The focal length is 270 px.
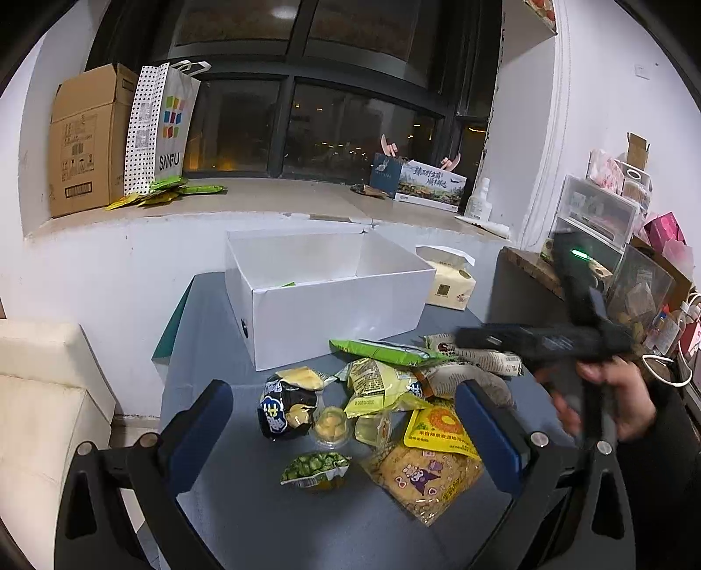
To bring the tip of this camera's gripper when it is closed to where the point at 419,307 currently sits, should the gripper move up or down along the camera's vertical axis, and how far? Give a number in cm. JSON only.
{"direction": "up", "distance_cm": 2.8}

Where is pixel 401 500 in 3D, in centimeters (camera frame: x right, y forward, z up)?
(5.0, 19.0, -17.4)

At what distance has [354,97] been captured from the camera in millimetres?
842

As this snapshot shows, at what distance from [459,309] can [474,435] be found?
0.504 metres

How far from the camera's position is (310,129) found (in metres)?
0.879

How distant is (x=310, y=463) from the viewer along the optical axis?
20.2cm

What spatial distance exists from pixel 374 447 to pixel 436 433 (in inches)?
2.76

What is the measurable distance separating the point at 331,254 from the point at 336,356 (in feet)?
0.756

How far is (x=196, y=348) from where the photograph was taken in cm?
33.4

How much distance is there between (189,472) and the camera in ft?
0.207

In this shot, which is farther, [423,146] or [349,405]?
[423,146]

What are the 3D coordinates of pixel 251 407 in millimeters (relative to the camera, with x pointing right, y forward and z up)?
(-107, 277, -118)

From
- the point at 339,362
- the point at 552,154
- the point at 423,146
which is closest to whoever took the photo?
the point at 339,362

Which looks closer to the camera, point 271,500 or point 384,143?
point 271,500

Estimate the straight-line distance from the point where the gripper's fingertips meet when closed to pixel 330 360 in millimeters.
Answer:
241

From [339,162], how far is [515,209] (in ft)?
2.275

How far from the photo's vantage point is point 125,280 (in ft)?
1.457

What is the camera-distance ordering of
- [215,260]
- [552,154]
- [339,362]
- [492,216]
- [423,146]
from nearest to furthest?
[339,362]
[215,260]
[552,154]
[492,216]
[423,146]

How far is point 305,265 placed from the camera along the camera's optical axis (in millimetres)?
510

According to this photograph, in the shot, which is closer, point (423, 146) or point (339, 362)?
point (339, 362)

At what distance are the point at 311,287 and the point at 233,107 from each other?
3.013ft

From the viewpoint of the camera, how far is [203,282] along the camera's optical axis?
0.477m

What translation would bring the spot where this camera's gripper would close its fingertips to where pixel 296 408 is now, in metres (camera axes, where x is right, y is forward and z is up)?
(-0.045, 0.102, -0.062)

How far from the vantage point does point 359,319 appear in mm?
368

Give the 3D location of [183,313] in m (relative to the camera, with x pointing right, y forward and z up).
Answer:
(-0.270, 0.393, -0.016)

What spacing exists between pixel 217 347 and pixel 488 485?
0.389m

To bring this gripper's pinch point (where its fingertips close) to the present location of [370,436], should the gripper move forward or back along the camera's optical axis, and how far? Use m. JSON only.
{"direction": "forward", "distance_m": 0.122}
